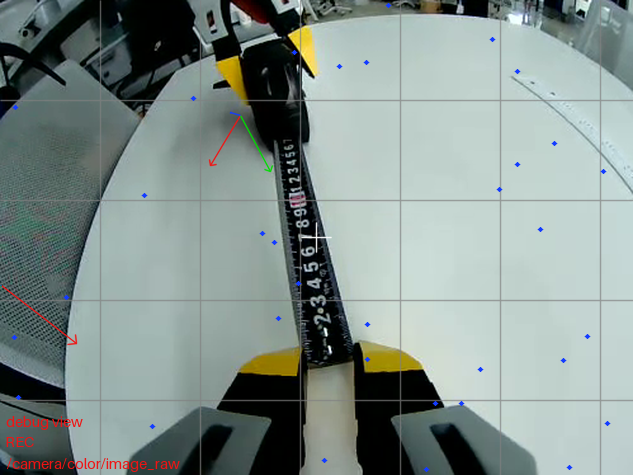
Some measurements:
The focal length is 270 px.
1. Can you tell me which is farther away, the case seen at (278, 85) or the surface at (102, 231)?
the surface at (102, 231)
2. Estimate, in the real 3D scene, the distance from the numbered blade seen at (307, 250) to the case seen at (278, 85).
5 inches
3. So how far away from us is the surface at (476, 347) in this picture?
5 inches
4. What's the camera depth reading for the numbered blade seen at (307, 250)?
6 inches
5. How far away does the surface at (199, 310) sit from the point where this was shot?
6 inches
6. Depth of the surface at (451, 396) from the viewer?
4 inches
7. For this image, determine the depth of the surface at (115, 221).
9 inches
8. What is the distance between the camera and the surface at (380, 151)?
8 inches
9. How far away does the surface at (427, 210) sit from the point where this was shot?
7 inches
